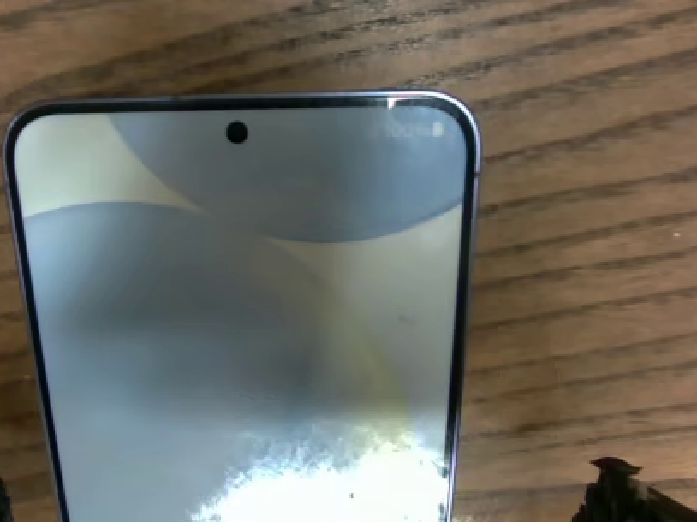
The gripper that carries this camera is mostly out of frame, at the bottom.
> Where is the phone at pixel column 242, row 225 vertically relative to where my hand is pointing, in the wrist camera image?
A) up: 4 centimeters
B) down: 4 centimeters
A
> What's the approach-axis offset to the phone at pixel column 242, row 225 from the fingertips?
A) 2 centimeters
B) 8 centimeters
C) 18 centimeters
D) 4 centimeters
A
